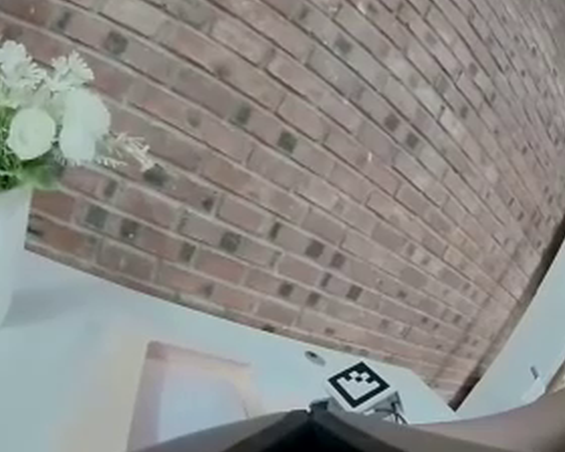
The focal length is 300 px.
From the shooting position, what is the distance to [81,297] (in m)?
0.475

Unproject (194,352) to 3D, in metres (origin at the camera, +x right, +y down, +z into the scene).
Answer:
(-0.131, 0.182, 0.415)

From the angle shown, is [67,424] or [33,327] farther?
[33,327]

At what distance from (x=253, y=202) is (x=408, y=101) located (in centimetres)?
45.3

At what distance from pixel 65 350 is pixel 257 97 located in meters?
0.533

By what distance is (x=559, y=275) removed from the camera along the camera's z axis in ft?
3.391

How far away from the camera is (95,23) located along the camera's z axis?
0.453 m

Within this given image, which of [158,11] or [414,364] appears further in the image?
[414,364]

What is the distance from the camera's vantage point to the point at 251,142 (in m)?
0.604

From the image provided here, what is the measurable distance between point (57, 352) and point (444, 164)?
0.941 m

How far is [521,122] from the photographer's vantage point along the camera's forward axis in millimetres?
855

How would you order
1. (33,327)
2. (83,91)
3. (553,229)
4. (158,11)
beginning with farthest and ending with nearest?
(553,229) > (158,11) > (33,327) > (83,91)

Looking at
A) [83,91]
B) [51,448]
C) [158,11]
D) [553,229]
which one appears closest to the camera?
[51,448]

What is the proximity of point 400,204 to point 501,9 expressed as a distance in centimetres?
71.9

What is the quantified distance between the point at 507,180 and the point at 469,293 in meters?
0.439

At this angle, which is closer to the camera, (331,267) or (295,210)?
(295,210)

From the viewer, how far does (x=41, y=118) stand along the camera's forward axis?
0.219 meters

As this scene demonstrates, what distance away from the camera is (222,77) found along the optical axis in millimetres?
553

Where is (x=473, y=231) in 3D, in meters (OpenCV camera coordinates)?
(0.634, 0.006, 0.904)

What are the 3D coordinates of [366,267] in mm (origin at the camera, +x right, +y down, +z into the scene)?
(224, 109, 788)

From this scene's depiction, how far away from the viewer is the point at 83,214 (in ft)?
1.743

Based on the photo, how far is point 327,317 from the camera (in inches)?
31.16

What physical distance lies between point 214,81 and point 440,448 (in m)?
0.614
